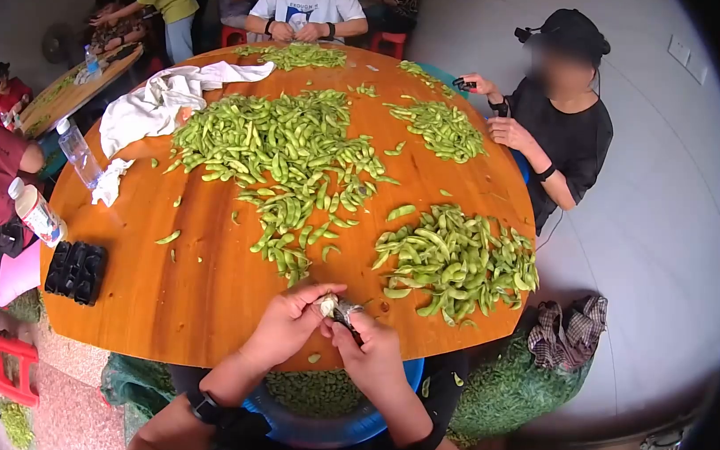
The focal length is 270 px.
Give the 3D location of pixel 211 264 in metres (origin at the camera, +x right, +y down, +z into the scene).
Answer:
(-0.222, 0.060, 0.363)

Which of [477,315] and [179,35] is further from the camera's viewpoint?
[179,35]

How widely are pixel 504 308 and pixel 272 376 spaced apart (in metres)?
0.510

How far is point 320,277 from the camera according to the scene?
0.385 m

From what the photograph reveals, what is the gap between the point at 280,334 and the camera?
10.93 inches

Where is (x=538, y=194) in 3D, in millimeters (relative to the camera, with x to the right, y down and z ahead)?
(585, -98, 745)

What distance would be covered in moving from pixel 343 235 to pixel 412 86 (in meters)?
0.627

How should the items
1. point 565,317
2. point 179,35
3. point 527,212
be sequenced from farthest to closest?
point 179,35
point 565,317
point 527,212

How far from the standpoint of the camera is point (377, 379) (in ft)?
0.849

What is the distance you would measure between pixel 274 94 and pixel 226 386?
674 millimetres

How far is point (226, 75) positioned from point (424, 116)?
56.8 cm

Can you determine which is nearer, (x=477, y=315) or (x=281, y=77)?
(x=477, y=315)

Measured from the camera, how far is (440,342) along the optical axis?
0.366 meters

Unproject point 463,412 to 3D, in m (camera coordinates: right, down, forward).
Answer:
(0.415, 0.702, 0.797)

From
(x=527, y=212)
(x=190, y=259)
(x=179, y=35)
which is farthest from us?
(x=179, y=35)

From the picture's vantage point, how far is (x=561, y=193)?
66.9cm

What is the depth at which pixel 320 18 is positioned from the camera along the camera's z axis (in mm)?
949

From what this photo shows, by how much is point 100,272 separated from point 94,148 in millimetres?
421

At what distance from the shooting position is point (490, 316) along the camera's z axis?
1.311 ft

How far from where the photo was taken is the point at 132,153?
1.479 ft

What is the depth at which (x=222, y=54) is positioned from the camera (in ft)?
2.486

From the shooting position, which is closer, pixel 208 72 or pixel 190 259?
pixel 190 259

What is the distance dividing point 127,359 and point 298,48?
1260 mm
